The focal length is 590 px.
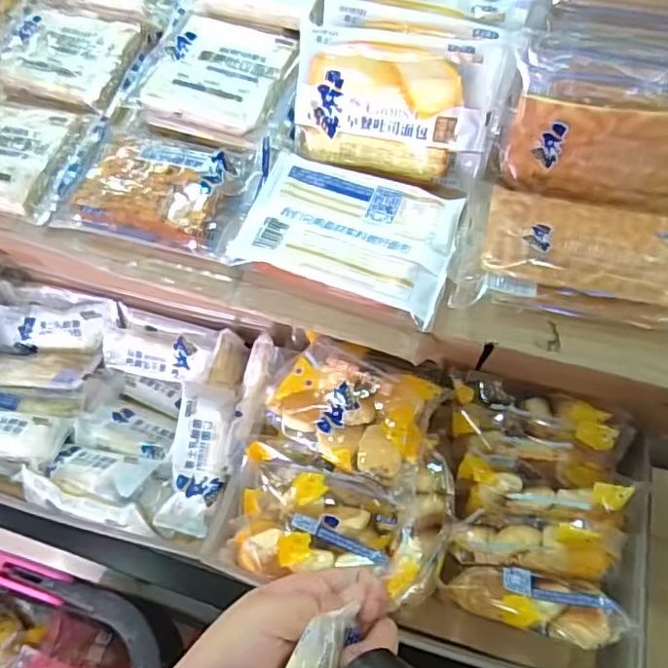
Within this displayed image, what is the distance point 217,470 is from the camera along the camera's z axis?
47.7 centimetres

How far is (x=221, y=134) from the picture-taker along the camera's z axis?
17.91 inches

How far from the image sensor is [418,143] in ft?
1.38

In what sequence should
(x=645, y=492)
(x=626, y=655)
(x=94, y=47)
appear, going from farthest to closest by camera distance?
(x=94, y=47) → (x=645, y=492) → (x=626, y=655)

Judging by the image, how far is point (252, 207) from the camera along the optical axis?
0.42 m

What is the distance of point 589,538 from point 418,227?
23.5 centimetres

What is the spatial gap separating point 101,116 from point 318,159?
0.640 feet

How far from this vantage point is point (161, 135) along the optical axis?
0.47 m

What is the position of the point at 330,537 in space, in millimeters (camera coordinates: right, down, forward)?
(-2, 147, 424)

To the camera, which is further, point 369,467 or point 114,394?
point 114,394

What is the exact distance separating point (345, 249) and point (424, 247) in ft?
0.17

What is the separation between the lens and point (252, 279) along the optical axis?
414 mm

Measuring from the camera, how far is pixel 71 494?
46.9 cm

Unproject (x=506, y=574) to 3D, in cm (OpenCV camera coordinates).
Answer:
(12.1, 16.9, 41.2)

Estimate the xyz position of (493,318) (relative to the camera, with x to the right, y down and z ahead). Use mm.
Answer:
(104, -10, 383)

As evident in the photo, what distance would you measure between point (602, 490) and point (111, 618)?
1.256 ft

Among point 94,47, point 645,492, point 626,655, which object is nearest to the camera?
point 626,655

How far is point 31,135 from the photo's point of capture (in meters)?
0.47

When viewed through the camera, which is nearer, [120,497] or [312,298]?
[312,298]

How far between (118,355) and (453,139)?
0.35 meters

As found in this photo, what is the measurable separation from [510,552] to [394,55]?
358 mm

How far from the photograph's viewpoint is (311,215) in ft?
1.33
